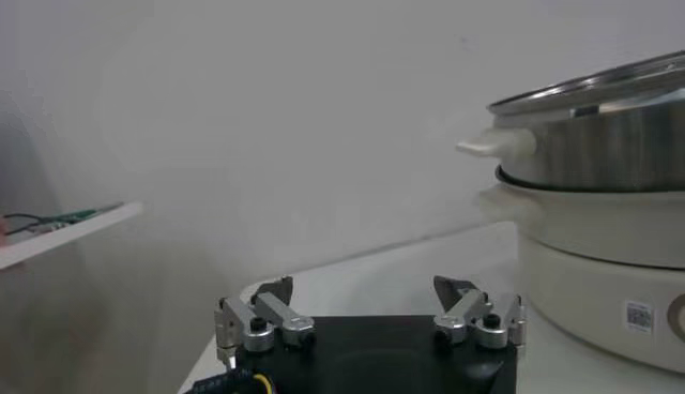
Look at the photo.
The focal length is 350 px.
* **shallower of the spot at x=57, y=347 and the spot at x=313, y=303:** The spot at x=313, y=303.
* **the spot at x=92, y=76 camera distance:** 61.2 cm.
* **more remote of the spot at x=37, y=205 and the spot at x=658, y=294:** The spot at x=37, y=205.
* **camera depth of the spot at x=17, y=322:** 71.8 cm.
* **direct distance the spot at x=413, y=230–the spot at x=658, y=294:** 42.2 cm.
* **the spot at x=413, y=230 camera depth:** 65.3 cm.
